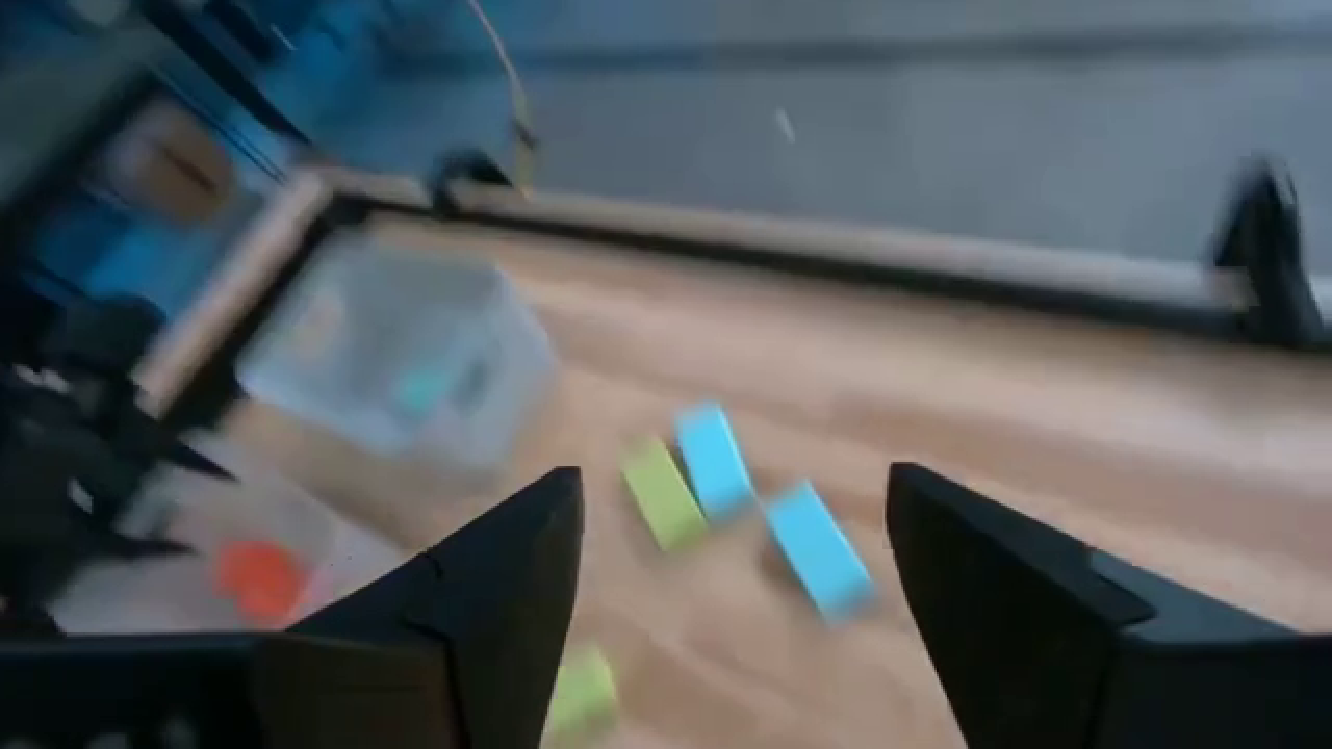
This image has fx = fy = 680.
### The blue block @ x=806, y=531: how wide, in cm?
3.0 centimeters

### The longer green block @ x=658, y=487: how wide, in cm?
3.0 centimeters

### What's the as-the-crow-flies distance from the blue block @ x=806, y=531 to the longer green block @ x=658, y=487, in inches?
3.6 inches

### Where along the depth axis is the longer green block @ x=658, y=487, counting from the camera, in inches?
15.3 inches

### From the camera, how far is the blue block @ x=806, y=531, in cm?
34.5 centimeters

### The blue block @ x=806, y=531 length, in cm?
6.5 centimeters

